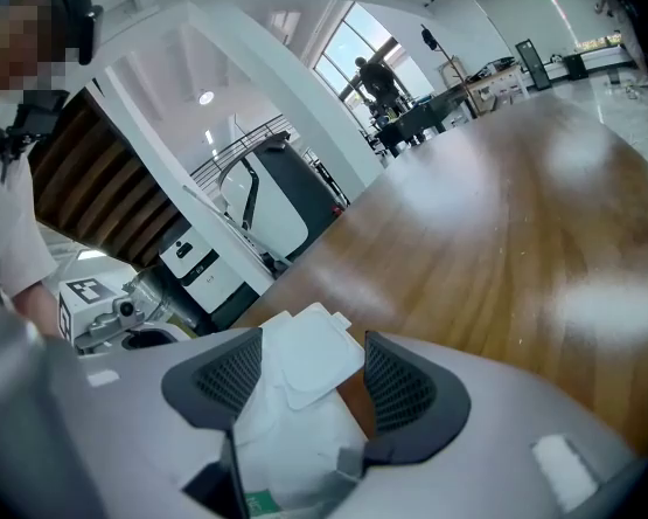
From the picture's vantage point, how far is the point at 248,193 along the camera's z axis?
1.153m

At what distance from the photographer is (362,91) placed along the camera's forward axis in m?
4.709

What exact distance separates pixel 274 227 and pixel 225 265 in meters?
0.690

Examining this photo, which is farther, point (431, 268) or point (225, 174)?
point (225, 174)

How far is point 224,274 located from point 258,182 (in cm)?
91.2

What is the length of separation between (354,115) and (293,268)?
7993mm

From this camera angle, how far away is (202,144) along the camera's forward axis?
476.3cm

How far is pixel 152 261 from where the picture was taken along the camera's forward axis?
1.980 metres

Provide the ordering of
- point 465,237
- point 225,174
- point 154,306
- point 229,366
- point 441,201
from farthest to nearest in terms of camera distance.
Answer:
point 154,306 > point 225,174 > point 441,201 > point 465,237 > point 229,366

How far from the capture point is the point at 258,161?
1.106 metres

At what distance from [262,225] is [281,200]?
9.22 inches

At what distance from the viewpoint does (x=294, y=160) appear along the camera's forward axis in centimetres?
120.1

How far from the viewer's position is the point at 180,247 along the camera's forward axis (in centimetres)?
131.3

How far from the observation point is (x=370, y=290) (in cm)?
20.5

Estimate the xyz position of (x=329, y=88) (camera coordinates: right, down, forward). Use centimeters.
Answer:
(37.4, -695.5, 535.5)

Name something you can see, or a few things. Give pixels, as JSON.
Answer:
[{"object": "lid", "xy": [312, 354]}]

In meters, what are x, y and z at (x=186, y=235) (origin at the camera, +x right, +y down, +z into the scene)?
(-1.258, -0.202, 1.333)

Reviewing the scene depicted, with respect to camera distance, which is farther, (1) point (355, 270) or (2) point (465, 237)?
(1) point (355, 270)
